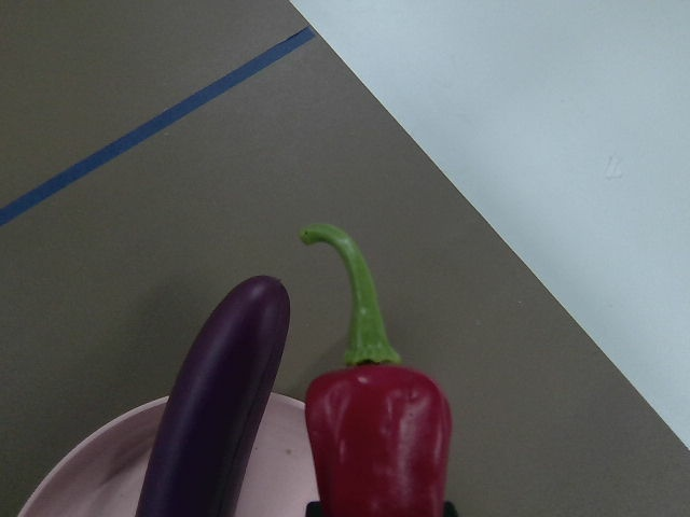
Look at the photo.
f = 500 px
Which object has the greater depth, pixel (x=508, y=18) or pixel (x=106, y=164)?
pixel (x=508, y=18)

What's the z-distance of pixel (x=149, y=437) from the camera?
25.1 cm

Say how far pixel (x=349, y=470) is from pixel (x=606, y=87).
45.0 cm

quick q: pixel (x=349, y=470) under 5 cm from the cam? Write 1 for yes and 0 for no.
0

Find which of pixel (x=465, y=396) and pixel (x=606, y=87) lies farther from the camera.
pixel (x=606, y=87)

